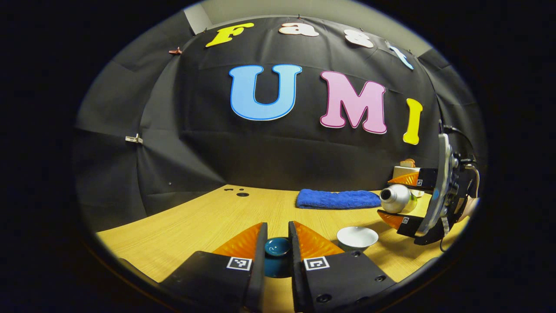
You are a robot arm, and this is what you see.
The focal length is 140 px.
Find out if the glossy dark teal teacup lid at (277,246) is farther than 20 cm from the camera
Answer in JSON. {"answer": false}
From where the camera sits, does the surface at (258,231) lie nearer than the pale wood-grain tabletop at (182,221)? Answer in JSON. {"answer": true}
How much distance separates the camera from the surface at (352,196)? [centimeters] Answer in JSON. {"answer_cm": 49.5}
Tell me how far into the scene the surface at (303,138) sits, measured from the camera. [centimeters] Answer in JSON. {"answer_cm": 58.2}
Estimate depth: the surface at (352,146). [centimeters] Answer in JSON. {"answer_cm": 57.3}
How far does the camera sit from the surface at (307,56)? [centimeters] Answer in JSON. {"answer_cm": 49.7}
